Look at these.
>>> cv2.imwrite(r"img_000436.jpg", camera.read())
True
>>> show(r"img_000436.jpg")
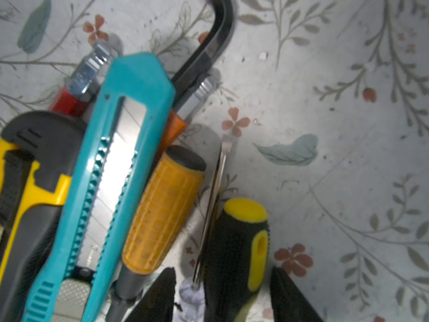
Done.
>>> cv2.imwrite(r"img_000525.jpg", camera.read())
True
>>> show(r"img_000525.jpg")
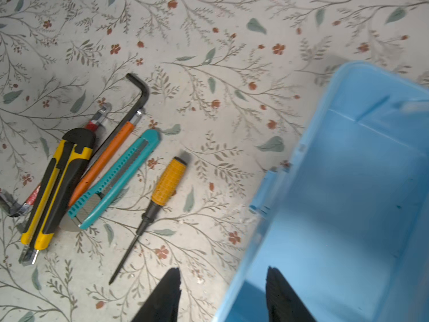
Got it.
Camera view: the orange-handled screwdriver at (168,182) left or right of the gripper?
Left.
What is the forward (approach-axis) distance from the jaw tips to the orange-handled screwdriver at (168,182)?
134 millimeters.
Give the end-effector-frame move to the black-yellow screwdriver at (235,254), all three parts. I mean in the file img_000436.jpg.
5 millimeters to the right, then 26 millimeters up, then 9 millimeters back.
